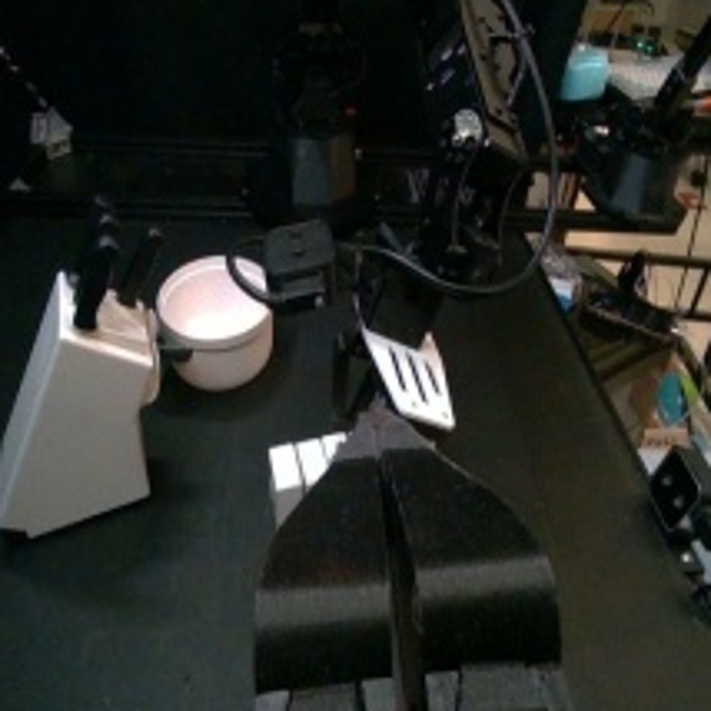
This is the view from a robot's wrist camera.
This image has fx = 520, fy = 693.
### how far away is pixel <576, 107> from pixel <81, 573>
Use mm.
1063

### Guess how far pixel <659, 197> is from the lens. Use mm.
806

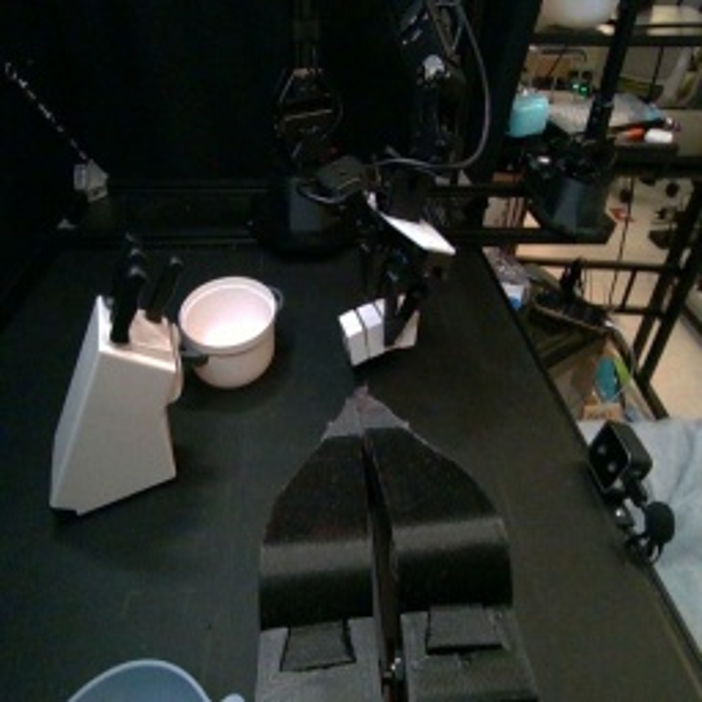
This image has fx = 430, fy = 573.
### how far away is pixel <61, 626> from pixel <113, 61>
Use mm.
794

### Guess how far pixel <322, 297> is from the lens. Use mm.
668

